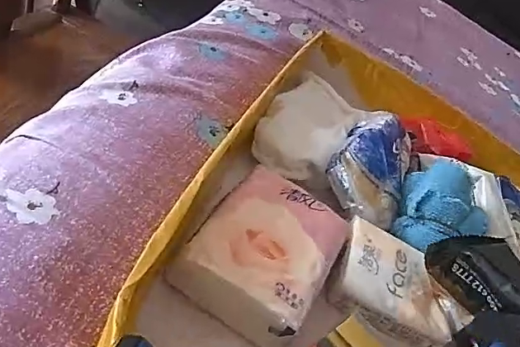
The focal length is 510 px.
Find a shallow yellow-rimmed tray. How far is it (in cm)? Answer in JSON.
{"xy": [201, 194], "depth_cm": 19.4}
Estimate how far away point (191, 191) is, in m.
0.184
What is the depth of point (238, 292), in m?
0.186
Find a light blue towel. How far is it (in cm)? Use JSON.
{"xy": [440, 203], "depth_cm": 26.8}
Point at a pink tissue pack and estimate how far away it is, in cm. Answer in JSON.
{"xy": [259, 261], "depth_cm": 19.7}
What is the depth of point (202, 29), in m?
0.345
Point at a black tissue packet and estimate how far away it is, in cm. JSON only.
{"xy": [478, 270], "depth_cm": 24.1}
